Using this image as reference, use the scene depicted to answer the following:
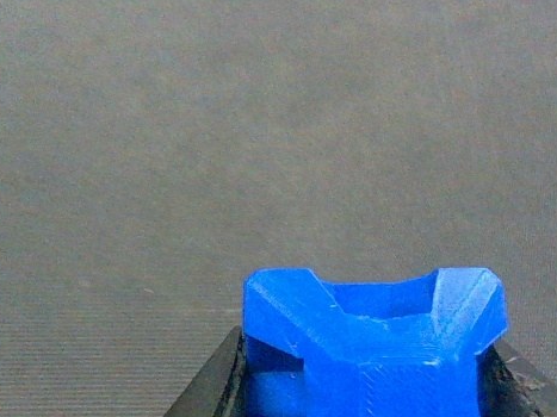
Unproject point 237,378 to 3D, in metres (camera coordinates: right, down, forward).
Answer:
(-0.007, 0.028, 0.078)

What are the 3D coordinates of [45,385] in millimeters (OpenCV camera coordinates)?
(-118, 91, 247)

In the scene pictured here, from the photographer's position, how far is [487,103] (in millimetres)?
351

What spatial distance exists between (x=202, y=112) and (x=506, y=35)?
0.26m

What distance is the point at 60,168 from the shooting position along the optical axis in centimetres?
33.7

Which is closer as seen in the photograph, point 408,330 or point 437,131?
point 408,330

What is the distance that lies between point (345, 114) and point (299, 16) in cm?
13.3

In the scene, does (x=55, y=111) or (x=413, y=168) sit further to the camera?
(x=55, y=111)

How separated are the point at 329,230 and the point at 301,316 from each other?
0.705 ft

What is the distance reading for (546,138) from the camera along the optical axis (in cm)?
32.6

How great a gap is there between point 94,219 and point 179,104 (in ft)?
0.37

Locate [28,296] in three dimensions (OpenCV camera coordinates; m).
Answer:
(-0.141, 0.050, 0.279)

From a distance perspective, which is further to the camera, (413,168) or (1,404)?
(413,168)

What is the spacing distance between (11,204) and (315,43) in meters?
0.26

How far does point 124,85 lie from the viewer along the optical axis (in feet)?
1.27

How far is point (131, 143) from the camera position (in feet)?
1.14

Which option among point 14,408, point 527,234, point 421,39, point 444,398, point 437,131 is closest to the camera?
point 444,398

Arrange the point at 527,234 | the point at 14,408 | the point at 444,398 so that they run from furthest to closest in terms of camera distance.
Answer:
the point at 527,234
the point at 14,408
the point at 444,398

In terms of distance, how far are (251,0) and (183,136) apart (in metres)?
0.18

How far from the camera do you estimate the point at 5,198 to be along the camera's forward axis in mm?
324

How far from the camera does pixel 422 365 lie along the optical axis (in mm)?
68

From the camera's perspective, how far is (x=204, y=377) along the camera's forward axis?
77 millimetres

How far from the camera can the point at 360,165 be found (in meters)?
0.32
